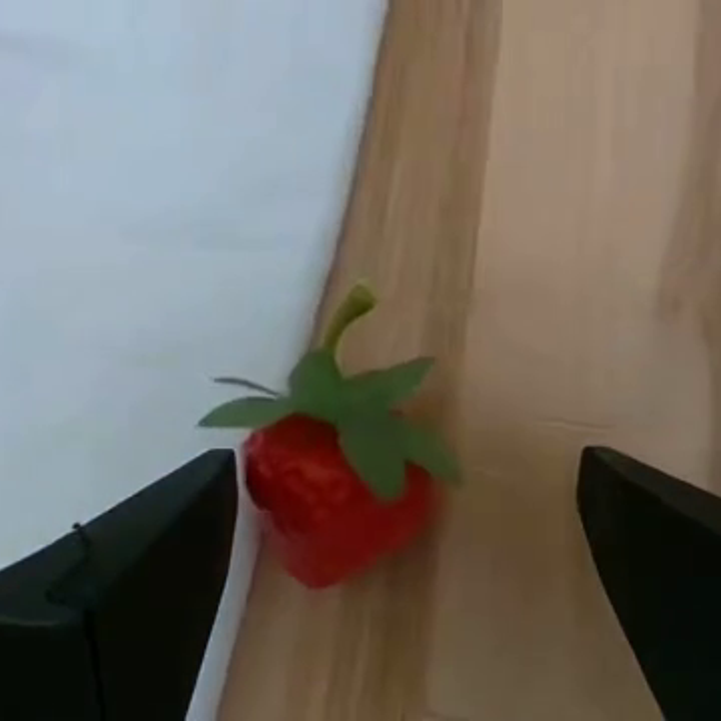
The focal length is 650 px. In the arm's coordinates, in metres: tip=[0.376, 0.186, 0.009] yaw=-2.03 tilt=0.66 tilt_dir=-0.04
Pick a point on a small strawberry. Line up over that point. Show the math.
Small strawberry: pixel (347, 467)
Spot straight below the gripper: (406, 473)
Error right in the image ≈ -0.008 m
Error up in the image ≈ 0.000 m
Image right, in the arm's axes = (cos(yaw), sin(yaw)) = (cos(-2.03), sin(-2.03)) = (-0.443, -0.896)
Image up, in the arm's axes = (-sin(yaw), cos(yaw)) = (0.896, -0.443)
Move = error right · image right + error up · image up = -0.008 · (-0.443, -0.896) + 0.000 · (0.896, -0.443) = (0.004, 0.007) m
New position = tip + move = (0.376, 0.186) + (0.004, 0.007) = (0.380, 0.193) m
Length of the move = √(0.004² + 0.007²) = 0.008 m
Lined up already (within 0.02 m)? 0.008 < 0.02, so yes
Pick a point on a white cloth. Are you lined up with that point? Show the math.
White cloth: pixel (89, 259)
Spot straight below the gripper: (406, 473)
Error right in the image ≈ -0.072 m
Error up in the image ≈ 0.048 m
Image right, in the arm's axes = (cos(yaw), sin(yaw)) = (cos(-2.03), sin(-2.03)) = (-0.443, -0.896)
Image up, in the arm's axes = (-sin(yaw), cos(yaw)) = (0.896, -0.443)
Move = error right · image right + error up · image up = -0.072 · (-0.443, -0.896) + 0.048 · (0.896, -0.443) = (0.075, 0.043) m
New position = tip + move = (0.376, 0.186) + (0.075, 0.043) = (0.451, 0.229) m
Length of the move = √(0.075² + 0.043²) = 0.086 m
Lined up (within 0.02 m)? 0.086 ≥ 0.02, so no
